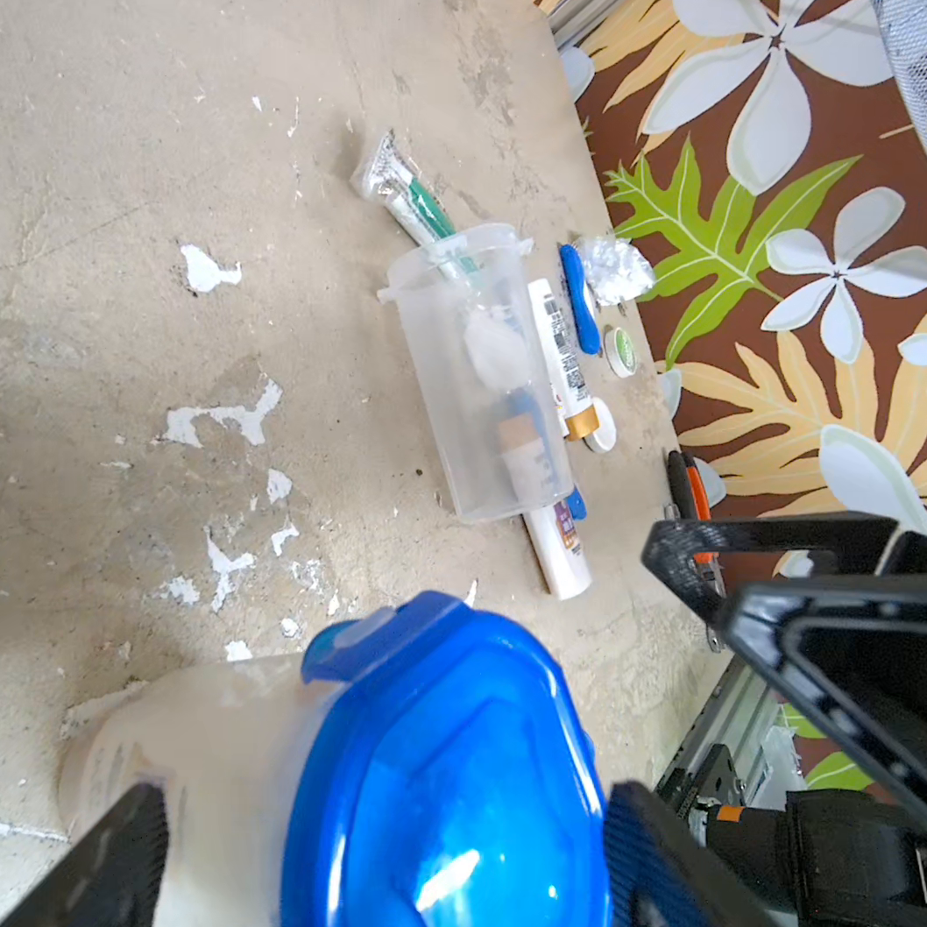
How long is a straight line from the fingertips to the lid at (442, 856)? Reply in plain English.
From the end effector fingertips to the lid at (442, 856) it is 0.012 meters.

